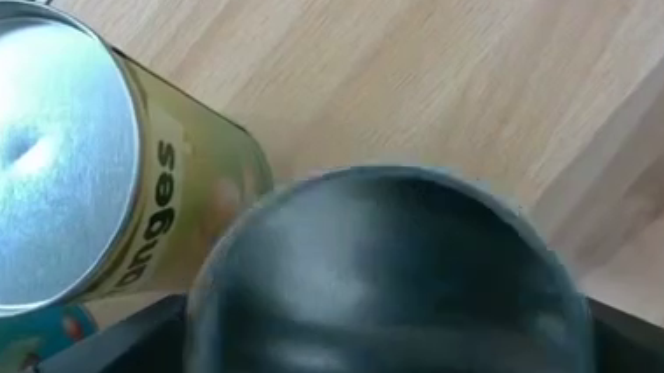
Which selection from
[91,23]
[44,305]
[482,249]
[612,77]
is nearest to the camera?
[482,249]

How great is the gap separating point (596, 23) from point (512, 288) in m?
0.134

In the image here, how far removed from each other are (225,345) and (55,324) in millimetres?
133

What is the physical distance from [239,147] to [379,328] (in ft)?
0.328

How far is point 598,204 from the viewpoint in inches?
9.02

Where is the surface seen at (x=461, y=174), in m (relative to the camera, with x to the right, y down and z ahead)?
(0.045, -0.004, 0.197)

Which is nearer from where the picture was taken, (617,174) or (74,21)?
(74,21)

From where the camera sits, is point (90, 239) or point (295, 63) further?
point (295, 63)

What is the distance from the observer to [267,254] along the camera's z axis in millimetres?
101

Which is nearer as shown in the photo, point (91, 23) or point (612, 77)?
point (612, 77)

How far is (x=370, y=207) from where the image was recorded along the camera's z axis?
0.099 metres

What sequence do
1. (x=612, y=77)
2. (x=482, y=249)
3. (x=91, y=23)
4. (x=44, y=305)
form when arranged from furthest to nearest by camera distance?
(x=91, y=23) → (x=612, y=77) → (x=44, y=305) → (x=482, y=249)

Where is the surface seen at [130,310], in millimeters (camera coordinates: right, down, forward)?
(-81, 50, 223)

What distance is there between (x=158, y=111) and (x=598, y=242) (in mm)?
181

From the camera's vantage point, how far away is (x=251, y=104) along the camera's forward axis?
0.212 metres

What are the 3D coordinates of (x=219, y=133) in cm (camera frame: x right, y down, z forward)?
(-3.3, -1.5, 17.0)

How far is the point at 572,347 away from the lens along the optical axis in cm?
9.6

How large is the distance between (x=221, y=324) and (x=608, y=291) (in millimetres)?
182

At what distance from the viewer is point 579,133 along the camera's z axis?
0.191 meters

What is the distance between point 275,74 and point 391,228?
0.126 metres

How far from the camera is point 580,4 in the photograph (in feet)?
0.637

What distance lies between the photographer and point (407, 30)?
0.203 meters

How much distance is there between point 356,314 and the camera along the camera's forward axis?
9.7 centimetres
